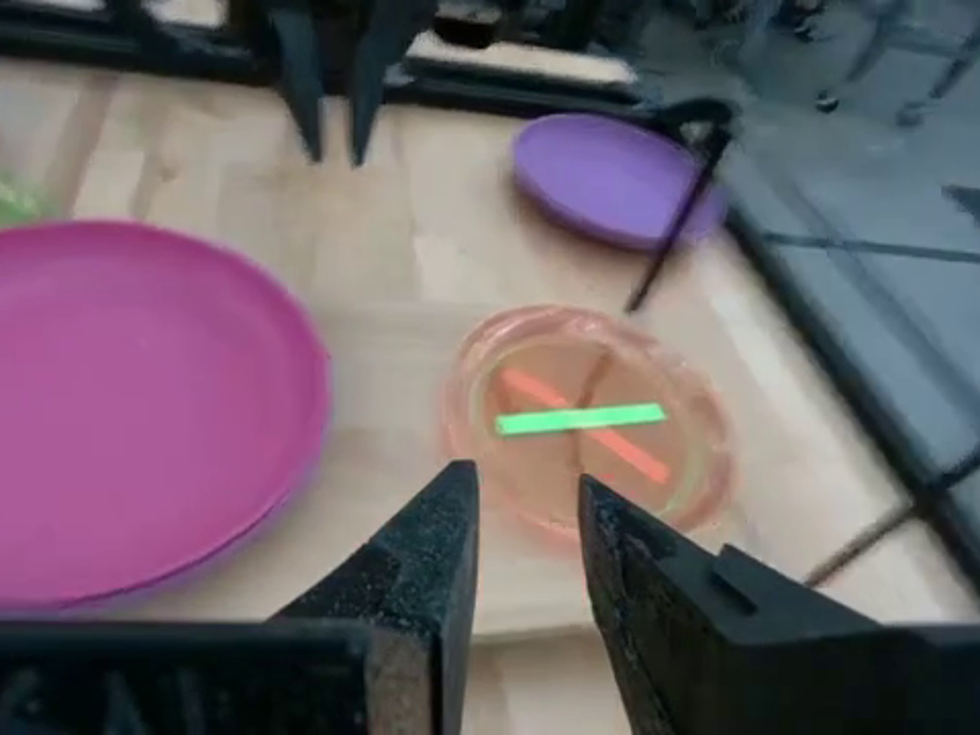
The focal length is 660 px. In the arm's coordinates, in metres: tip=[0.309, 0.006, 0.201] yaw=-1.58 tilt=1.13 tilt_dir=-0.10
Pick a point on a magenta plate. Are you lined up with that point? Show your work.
Magenta plate: at (41, 409)
Where the gripper would land if lowered vertically: below the picture
Gap right in the picture ≈ -0.160 m
Gap up in the picture ≈ 0.117 m
Picture right, in the arm's axes = (cos(yaw), sin(yaw)) = (cos(-1.58), sin(-1.58)) = (-0.009, -1.000)
Picture up, in the arm's axes = (-sin(yaw), cos(yaw)) = (1.000, -0.009)
Move = gap right × picture right + gap up × picture up = -0.160 × (-0.009, -1.000) + 0.117 × (1.000, -0.009) = (0.118, 0.159) m
Target = tip + move = (0.309, 0.006) + (0.118, 0.159) = (0.427, 0.165) m
Length of the move = √(0.118² + 0.159²) = 0.198 m
Lined up (within 0.02 m)? 0.198 ≥ 0.02, so no
